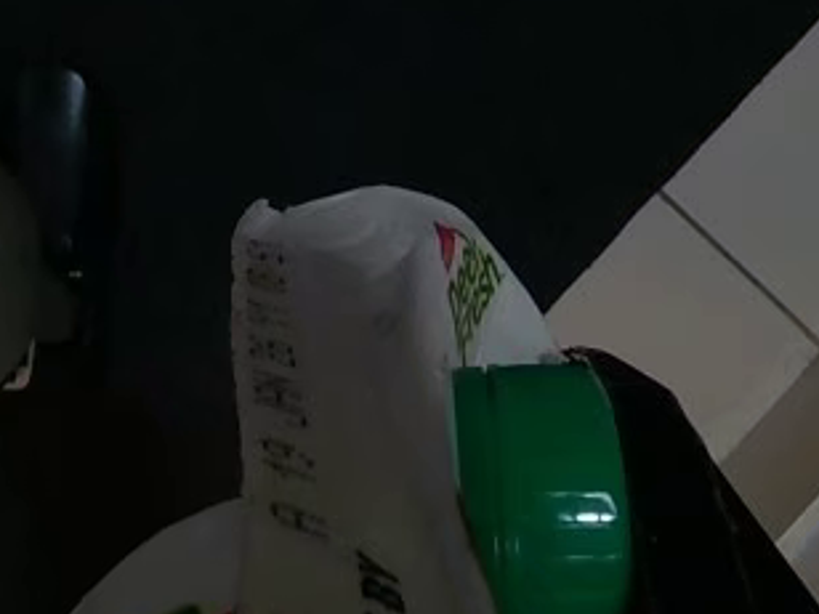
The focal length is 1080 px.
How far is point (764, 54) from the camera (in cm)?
68.6
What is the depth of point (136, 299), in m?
0.634
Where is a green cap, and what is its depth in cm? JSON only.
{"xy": [543, 527], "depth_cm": 7.0}
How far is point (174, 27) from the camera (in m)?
0.619
